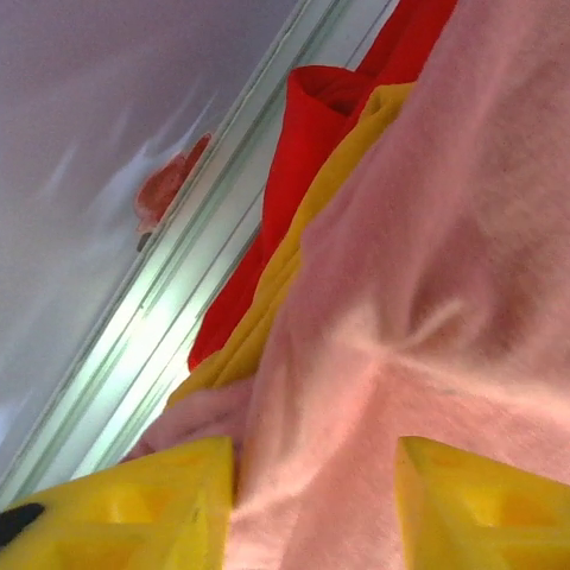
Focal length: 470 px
The in-plane displacement between the gripper axis and the red t-shirt at (308, 156) amounts to 0 cm left and 3 cm up.
The camera is separated from the red t-shirt at (308, 156) by 17 cm.
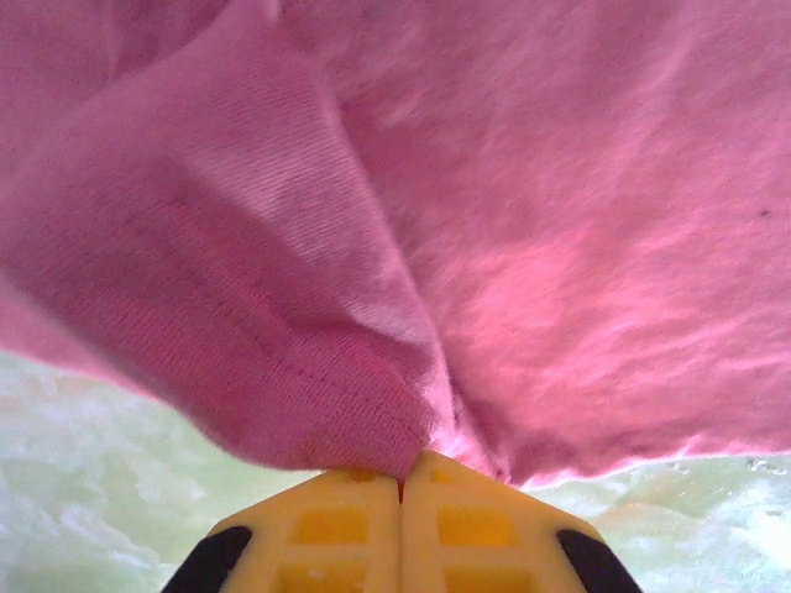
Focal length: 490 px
The in-plane displacement between the gripper axis and the pink t-shirt at (519, 247) amounts to 3 cm right and 2 cm up.
The camera is separated from the pink t-shirt at (519, 247) by 13 cm.
